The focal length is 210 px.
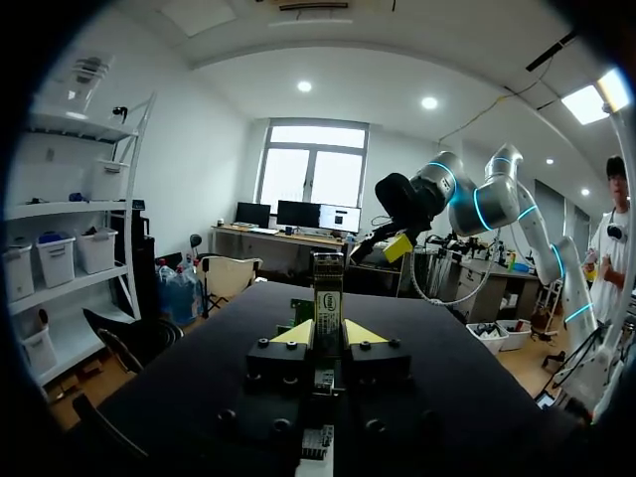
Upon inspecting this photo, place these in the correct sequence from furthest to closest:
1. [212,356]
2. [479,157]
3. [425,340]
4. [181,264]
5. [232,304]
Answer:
1. [479,157]
2. [181,264]
3. [232,304]
4. [425,340]
5. [212,356]

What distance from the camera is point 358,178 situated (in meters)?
3.078

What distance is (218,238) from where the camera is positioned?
9.024 feet

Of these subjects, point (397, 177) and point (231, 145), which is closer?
point (397, 177)

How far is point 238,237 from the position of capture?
3.135m

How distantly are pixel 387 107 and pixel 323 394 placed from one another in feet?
9.659

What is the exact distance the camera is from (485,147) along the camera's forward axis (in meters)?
2.395

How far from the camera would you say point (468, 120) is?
190.5 centimetres

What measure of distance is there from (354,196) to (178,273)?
2.561 metres

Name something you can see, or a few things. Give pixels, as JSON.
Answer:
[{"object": "optical module", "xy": [327, 296]}]

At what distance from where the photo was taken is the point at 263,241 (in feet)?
10.385

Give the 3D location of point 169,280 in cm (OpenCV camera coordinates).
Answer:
(-134.1, 32.0, 137.9)

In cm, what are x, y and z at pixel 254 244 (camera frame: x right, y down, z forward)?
(-115.8, 3.1, 318.4)

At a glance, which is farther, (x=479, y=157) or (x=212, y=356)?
(x=479, y=157)

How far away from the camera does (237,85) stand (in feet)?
6.277

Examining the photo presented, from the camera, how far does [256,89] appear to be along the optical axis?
206.1 cm

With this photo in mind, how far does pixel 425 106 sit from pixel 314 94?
4.643 ft

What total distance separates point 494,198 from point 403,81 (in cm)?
211.2
